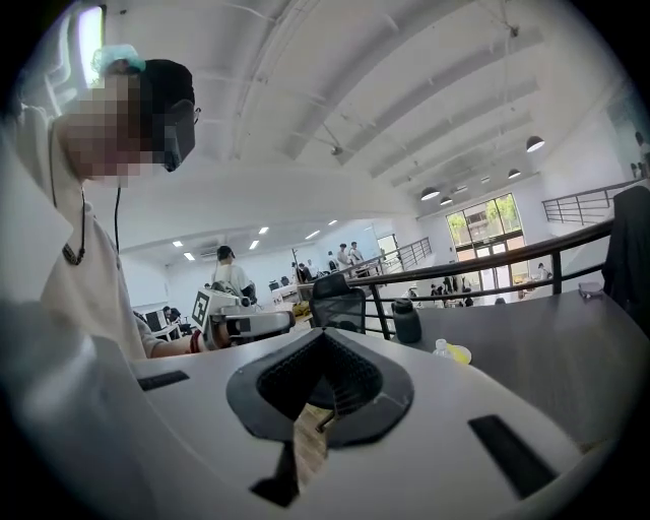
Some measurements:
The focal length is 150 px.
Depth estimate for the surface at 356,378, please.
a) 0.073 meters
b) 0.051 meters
a)
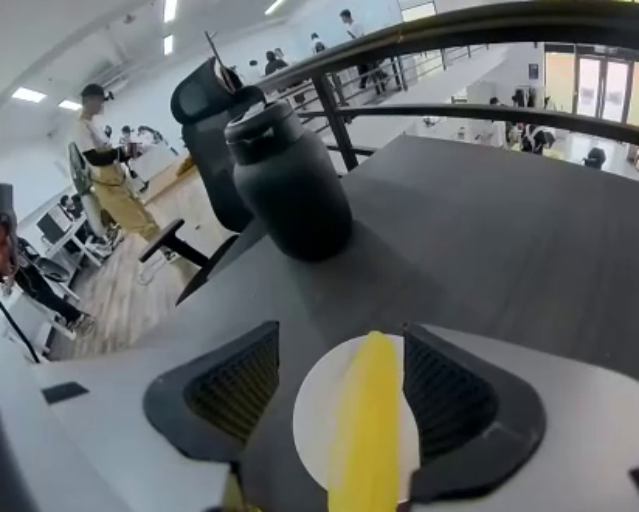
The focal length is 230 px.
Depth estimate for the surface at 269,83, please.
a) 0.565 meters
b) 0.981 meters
b)
